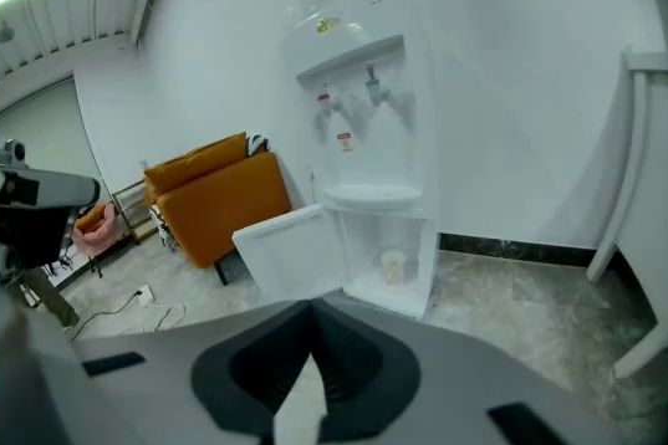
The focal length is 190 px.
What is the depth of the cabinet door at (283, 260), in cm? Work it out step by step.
True span: about 30.6 cm
Edge pixels: (250, 272), (340, 241)
Span in the image = sqrt((340 - 250)^2 + (272 - 241)^2) = 95 px
Distance = focal length * true span / span in the image = 190 * 30.6 / 95 = 61.2 cm
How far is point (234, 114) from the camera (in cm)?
115.3
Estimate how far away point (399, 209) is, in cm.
37.0
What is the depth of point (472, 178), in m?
0.536
